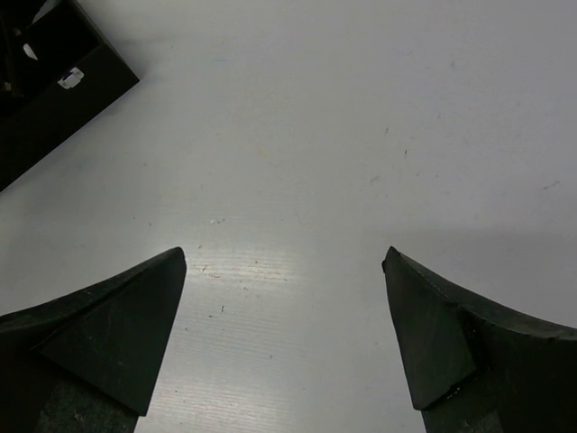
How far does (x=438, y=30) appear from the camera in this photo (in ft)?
1.48

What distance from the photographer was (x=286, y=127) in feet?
1.47

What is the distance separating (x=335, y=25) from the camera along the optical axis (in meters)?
0.48

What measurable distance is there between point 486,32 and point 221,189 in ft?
1.26

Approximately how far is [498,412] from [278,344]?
32.3cm

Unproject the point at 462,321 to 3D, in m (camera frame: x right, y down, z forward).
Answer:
(0.038, 0.024, 0.080)

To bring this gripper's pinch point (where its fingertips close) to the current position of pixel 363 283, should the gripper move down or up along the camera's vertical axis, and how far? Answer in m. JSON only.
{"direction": "down", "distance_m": 0.054}

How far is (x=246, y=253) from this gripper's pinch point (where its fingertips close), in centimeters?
26.5

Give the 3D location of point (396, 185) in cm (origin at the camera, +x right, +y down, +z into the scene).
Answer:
(11.3, -3.3, 39.7)

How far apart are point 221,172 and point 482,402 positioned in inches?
16.11

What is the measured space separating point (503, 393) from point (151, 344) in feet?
0.33

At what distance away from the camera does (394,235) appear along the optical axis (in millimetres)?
380

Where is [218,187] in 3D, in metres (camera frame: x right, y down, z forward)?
(-0.096, -0.034, 0.442)

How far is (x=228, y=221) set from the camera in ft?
1.39

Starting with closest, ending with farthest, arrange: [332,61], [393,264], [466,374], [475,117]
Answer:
[466,374] → [393,264] → [475,117] → [332,61]

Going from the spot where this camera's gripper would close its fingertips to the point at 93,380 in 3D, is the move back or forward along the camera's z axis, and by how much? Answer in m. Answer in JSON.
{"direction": "back", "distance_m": 0.066}

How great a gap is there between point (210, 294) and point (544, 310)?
13.35 inches

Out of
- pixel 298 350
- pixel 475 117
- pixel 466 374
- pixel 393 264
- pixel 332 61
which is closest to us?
pixel 466 374

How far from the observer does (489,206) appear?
1.215 feet

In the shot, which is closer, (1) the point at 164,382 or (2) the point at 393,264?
(2) the point at 393,264

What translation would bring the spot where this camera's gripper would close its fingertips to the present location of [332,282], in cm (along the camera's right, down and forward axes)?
(4.4, 5.4, 22.9)

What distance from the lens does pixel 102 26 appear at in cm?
58.1

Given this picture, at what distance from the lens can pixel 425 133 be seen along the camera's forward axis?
0.41 m

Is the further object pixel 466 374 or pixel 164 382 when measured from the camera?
pixel 164 382

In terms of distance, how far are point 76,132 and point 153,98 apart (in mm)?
128

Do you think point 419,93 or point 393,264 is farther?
point 419,93

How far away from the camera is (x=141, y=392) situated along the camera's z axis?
0.11 meters
